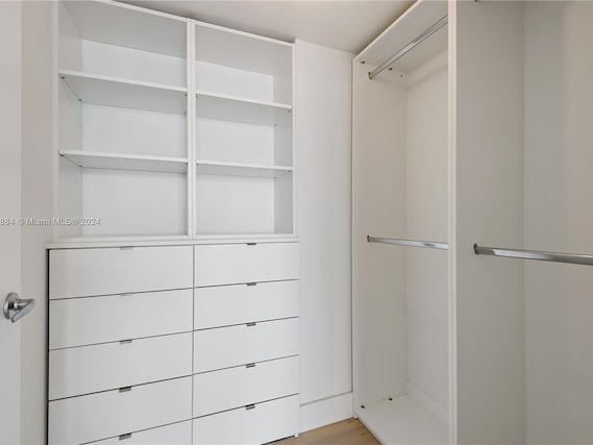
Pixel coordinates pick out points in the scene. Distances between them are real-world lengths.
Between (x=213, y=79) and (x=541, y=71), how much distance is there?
180 centimetres

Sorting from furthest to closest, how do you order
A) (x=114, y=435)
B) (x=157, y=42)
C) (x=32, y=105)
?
(x=157, y=42)
(x=114, y=435)
(x=32, y=105)

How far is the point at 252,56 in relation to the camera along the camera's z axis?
5.95ft

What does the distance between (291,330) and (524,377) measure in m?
1.21

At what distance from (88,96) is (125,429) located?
1683mm

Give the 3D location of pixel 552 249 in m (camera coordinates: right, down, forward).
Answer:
(1.19, 0.13, 1.31)

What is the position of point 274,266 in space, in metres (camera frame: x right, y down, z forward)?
(-0.13, 0.25, 1.66)

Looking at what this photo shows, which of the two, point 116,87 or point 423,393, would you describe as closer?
point 116,87

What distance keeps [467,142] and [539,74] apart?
1.76 ft

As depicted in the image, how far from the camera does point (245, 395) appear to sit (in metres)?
1.57

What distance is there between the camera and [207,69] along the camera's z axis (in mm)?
1866

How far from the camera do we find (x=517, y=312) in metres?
1.40

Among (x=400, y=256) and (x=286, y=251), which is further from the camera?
(x=400, y=256)

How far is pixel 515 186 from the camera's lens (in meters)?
1.40

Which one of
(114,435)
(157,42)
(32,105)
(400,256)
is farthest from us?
(400,256)

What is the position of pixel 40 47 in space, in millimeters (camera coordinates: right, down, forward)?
(-1032, -705, 1169)

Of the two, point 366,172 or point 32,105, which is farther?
point 366,172

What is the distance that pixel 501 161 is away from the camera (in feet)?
4.48

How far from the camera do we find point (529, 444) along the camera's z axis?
4.57 feet

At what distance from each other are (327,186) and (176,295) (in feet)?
3.57

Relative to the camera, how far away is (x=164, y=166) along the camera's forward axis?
1619 mm

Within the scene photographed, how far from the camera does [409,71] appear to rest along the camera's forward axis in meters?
2.02

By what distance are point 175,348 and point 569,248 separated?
1.90m
